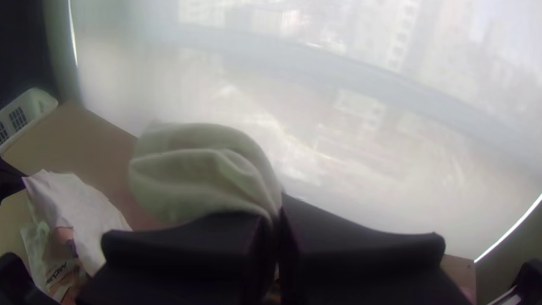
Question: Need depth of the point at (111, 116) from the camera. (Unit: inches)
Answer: 35.2 in

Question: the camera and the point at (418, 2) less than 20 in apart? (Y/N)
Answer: Y

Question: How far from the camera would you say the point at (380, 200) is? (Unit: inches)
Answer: 23.3 in

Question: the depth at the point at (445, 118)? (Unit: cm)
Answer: 40.2 cm

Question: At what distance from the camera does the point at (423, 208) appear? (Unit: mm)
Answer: 548 mm

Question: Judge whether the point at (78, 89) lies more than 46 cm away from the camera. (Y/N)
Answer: Y

